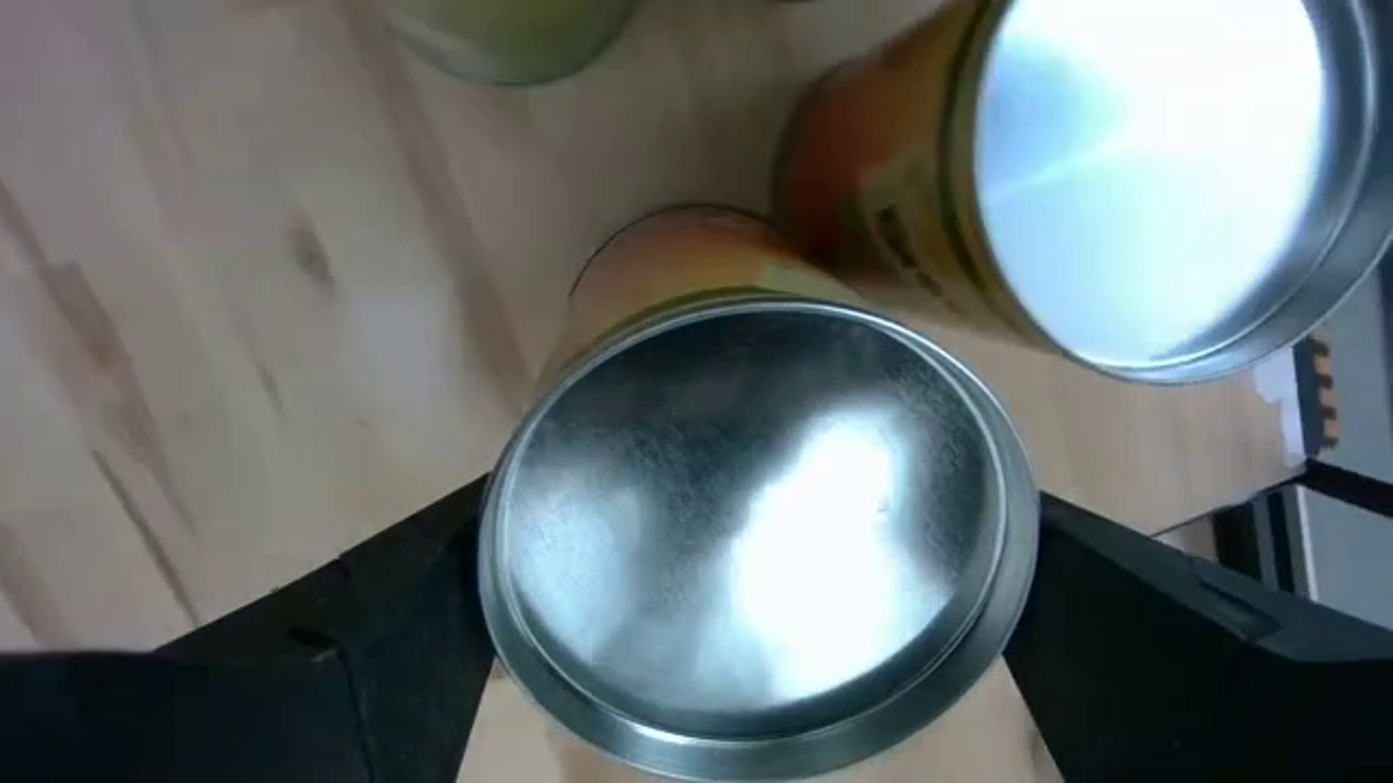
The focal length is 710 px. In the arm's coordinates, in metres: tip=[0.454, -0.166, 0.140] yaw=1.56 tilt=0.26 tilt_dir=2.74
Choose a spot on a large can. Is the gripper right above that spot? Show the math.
Large can: pixel (1085, 175)
Where the gripper would land: (759, 511)
Gap right in the picture ≈ 0.044 m
Gap up in the picture ≈ 0.050 m
Picture right, in the arm's axes = (cos(yaw), sin(yaw)) = (cos(1.56), sin(1.56)) = (0.011, 1.000)
Picture up, in the arm's axes = (-sin(yaw), cos(yaw)) = (-1.000, 0.011)
Move = gap right × picture right + gap up × picture up = 0.044 × (0.011, 1.000) + 0.050 × (-1.000, 0.011) = (-0.050, 0.045) m
Goal = tip + move = (0.454, -0.166) + (-0.050, 0.045) = (0.404, -0.121) m
Length of the move = √((-0.050)² + 0.045²) = 0.067 m
Lined up (within 0.02 m)? 0.067 ≥ 0.02, so no
